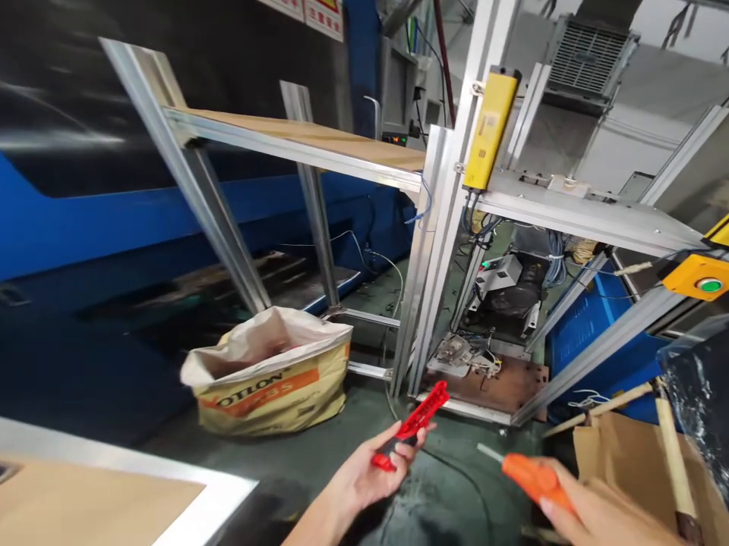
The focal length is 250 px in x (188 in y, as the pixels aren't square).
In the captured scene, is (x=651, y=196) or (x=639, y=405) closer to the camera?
(x=651, y=196)

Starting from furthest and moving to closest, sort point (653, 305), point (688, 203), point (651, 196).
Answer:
point (688, 203) → point (651, 196) → point (653, 305)

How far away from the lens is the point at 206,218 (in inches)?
32.17

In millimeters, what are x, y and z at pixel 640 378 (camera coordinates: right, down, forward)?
(938, 540, 579)

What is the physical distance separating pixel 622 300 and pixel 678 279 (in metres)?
0.741

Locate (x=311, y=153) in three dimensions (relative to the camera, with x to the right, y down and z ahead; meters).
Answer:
(-0.082, -0.278, 0.540)

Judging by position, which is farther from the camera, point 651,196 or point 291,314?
point 291,314

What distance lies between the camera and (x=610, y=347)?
39.6 centimetres

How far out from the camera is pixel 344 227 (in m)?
1.526

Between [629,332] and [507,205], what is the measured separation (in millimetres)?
442

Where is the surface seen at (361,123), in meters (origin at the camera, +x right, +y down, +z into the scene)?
(-0.011, -0.797, 1.131)

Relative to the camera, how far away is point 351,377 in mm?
1415

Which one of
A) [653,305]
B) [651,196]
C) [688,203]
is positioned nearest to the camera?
[653,305]

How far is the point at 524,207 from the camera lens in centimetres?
33.5

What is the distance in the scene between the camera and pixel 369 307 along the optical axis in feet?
6.089

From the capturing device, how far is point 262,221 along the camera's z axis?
1446 millimetres

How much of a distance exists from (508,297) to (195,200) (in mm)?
1235

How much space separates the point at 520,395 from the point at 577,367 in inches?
23.37

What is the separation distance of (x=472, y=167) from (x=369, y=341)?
1577mm

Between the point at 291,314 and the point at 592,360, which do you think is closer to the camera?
the point at 592,360

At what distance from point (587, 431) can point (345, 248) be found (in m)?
1.665

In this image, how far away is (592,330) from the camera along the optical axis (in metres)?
0.780

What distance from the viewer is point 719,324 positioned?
0.853ft
